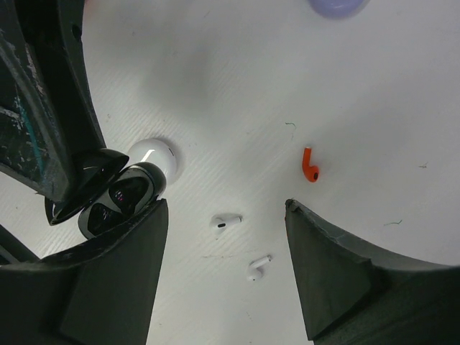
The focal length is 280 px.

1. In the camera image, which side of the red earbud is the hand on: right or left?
Left
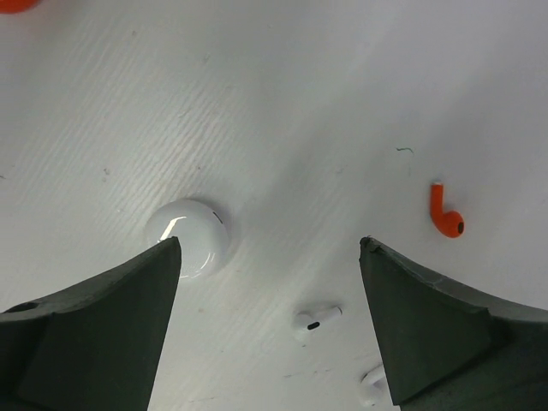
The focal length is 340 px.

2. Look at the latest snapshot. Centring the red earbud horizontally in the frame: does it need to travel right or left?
Left
